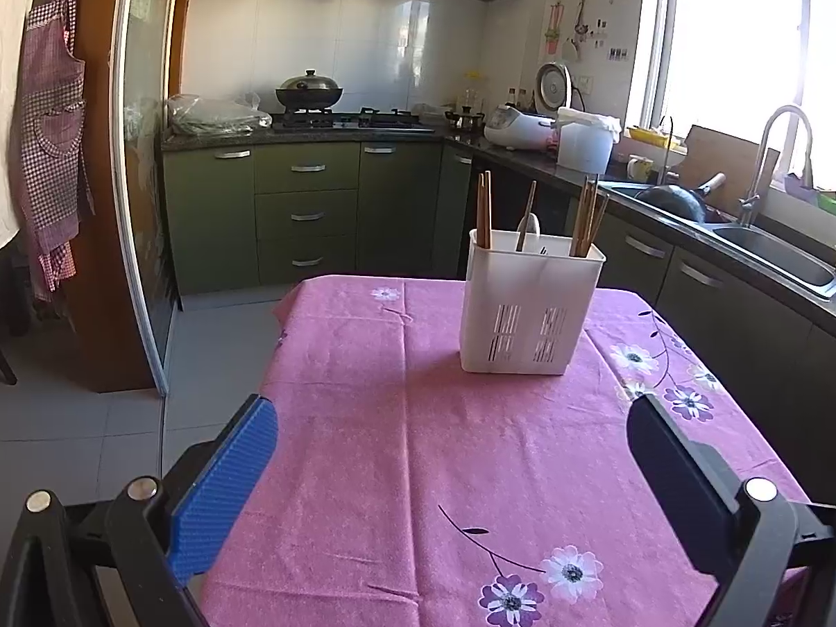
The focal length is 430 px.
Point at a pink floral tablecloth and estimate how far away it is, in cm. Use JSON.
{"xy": [470, 487], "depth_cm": 34.4}
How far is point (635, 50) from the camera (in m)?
1.518
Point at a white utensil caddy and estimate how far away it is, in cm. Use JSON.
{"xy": [530, 306], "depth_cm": 45.3}
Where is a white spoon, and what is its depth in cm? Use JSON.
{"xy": [529, 230], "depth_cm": 48.2}
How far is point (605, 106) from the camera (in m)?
1.722
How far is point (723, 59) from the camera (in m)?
1.280
